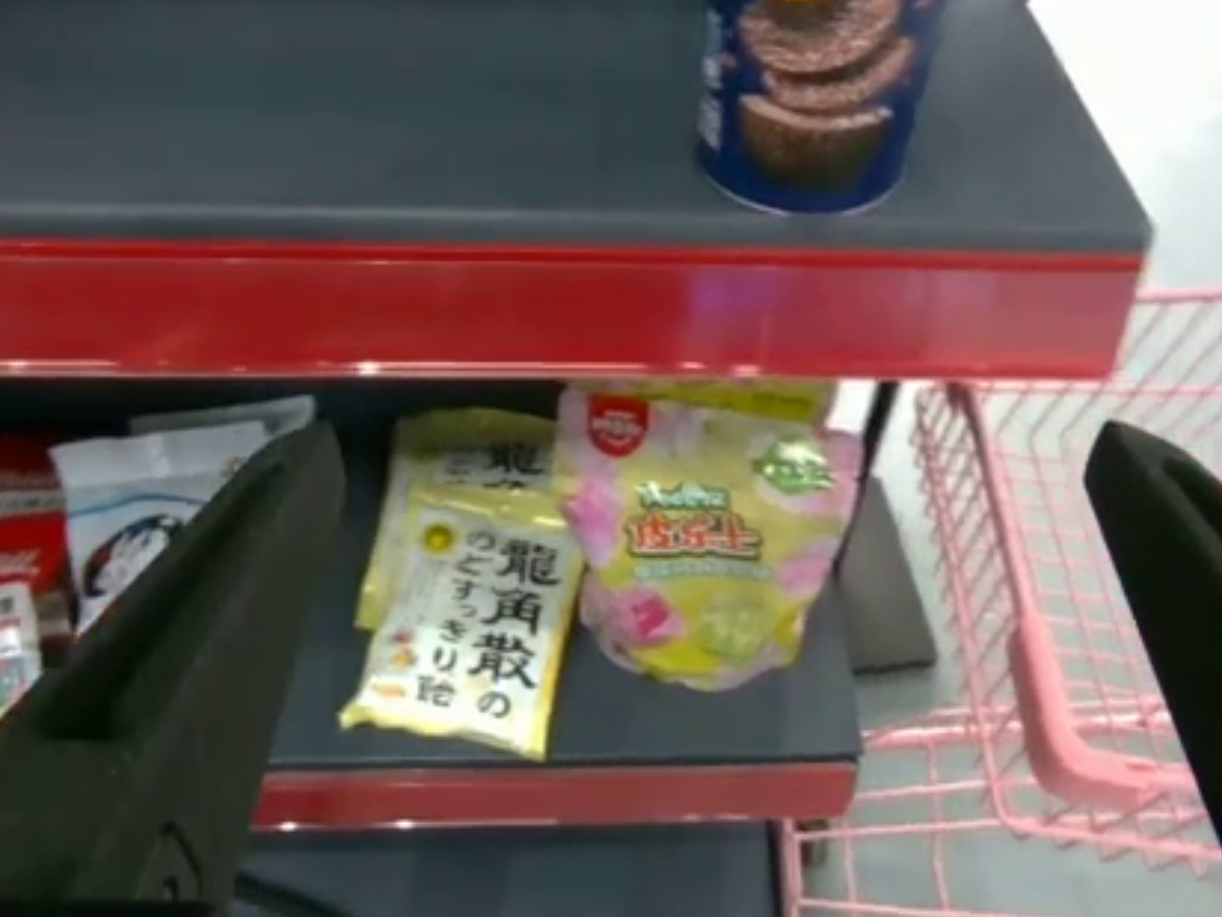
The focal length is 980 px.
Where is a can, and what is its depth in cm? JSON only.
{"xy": [820, 19], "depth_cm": 24.3}
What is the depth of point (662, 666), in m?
0.637
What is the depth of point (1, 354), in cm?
29.0
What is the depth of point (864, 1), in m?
0.239
